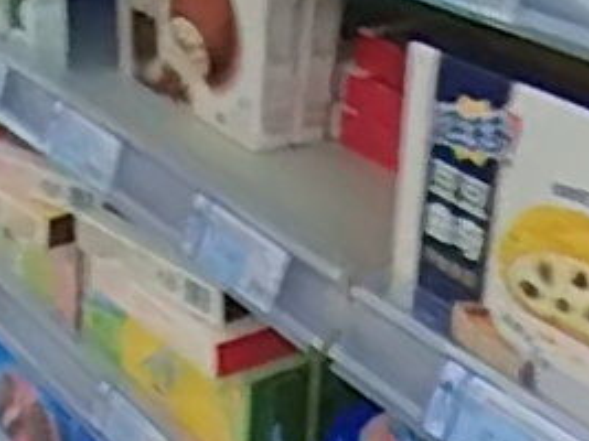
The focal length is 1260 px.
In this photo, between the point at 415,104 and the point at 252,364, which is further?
the point at 252,364

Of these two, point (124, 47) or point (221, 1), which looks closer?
point (221, 1)

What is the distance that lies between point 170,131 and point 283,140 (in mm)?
115

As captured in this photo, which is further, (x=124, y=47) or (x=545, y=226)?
(x=124, y=47)

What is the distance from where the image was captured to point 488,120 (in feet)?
1.80

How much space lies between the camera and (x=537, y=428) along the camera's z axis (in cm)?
55.2

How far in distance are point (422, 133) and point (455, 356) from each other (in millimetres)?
104

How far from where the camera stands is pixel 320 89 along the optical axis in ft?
2.76

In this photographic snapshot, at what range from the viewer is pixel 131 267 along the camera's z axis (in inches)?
32.48

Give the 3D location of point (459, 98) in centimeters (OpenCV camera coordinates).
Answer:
(7.3, -5.4, 55.8)

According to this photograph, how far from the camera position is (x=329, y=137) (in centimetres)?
86.0

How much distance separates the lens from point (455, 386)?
0.58 m

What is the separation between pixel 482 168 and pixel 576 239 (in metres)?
0.06

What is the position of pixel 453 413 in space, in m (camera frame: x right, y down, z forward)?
(0.073, 0.088, 0.583)

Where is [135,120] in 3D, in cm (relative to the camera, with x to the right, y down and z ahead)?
(-12.0, -7.6, 94.9)

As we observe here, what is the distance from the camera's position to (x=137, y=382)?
2.974 feet

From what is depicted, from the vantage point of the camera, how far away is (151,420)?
2.957 ft

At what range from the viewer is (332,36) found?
82.6 cm

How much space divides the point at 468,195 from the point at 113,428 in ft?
1.46

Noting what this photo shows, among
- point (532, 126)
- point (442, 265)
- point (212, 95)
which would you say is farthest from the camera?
point (212, 95)

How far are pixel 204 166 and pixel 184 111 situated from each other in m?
0.04

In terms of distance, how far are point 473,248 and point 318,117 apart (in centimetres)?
29.5

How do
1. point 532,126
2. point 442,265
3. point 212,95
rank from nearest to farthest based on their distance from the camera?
1. point 532,126
2. point 442,265
3. point 212,95
